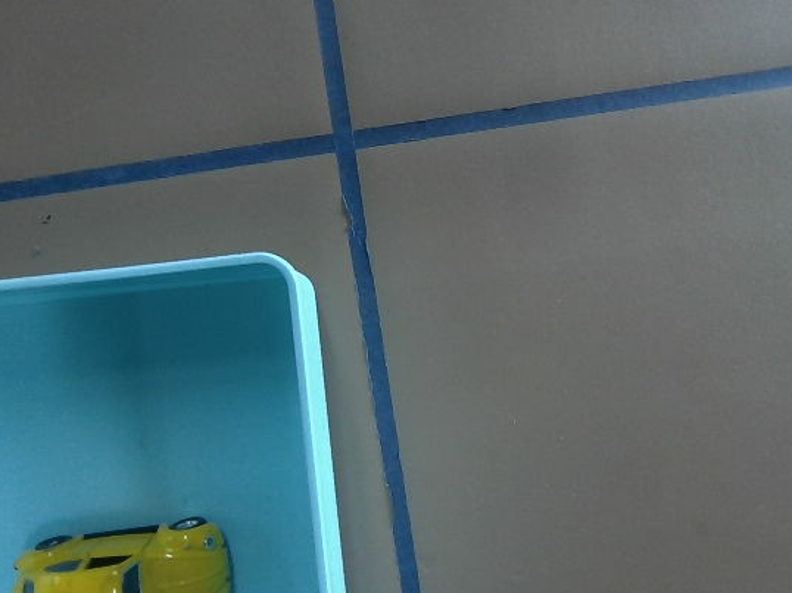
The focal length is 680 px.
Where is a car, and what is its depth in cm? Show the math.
Position in the image: (149, 574)
Endpoints: (16, 570), (230, 570)
Apparent size = 230 - 16 = 214 px
Physical size ≈ 10.5 cm
Distance = focal length * physical size / apparent size = 680 * 10.5 / 214 = 33.4 cm
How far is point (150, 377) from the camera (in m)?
0.360
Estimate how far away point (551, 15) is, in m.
0.364
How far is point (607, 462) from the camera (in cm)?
36.8
